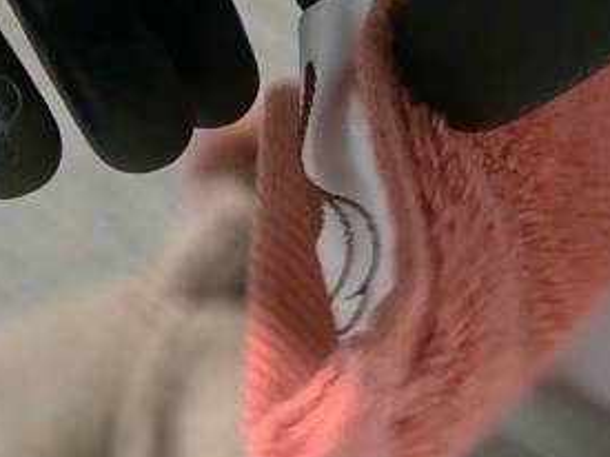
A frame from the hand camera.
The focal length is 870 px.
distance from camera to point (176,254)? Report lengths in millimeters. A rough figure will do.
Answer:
approximately 287 millimeters
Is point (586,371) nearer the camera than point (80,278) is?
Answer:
yes
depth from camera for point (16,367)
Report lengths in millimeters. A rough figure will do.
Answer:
approximately 239 millimeters
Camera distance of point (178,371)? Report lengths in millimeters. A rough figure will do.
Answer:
approximately 255 millimeters
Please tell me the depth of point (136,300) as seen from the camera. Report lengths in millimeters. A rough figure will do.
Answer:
approximately 260 millimeters
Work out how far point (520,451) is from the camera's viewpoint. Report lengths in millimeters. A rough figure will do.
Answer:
approximately 247 millimeters
